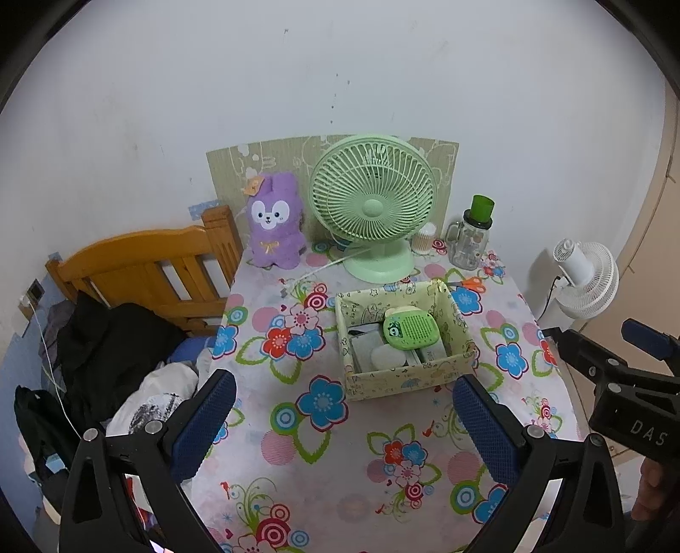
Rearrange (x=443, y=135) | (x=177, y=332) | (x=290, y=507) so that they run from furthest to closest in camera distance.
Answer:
(x=177, y=332) > (x=443, y=135) > (x=290, y=507)

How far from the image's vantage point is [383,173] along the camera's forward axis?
1.148 feet

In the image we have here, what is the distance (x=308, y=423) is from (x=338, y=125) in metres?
0.579

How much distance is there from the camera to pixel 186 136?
440mm

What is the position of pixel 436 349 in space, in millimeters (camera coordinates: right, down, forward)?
(158, 88, 414)

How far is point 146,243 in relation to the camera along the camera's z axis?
0.586 m

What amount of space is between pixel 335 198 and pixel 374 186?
68 millimetres

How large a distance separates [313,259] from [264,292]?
0.154m

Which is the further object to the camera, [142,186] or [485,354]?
[142,186]

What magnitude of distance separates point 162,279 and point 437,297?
0.810 m

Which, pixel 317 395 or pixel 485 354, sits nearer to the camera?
pixel 317 395

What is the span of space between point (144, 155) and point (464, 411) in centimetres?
77.1

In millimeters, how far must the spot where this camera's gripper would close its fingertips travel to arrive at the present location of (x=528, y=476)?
101

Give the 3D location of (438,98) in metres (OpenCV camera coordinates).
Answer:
(0.211, -0.438, 0.423)

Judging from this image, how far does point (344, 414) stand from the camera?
0.386m

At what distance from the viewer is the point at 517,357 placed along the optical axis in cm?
43.2

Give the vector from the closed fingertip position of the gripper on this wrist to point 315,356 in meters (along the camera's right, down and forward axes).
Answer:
(-0.048, 0.072, 0.329)

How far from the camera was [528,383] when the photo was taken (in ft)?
1.287

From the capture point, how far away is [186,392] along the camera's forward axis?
21.79 inches

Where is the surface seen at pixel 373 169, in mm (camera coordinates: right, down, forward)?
(46, -186, 349)

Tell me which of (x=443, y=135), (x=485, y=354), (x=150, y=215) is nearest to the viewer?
(x=485, y=354)

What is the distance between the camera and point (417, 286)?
439 mm

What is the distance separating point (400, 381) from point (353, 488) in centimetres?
17.7

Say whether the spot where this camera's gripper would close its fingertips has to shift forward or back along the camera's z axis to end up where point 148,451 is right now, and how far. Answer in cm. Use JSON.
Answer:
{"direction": "back", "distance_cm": 7.9}

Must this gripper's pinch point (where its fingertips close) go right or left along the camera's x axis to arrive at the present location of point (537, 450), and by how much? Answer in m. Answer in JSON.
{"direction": "right", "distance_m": 0.060}

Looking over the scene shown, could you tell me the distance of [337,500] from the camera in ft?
0.953
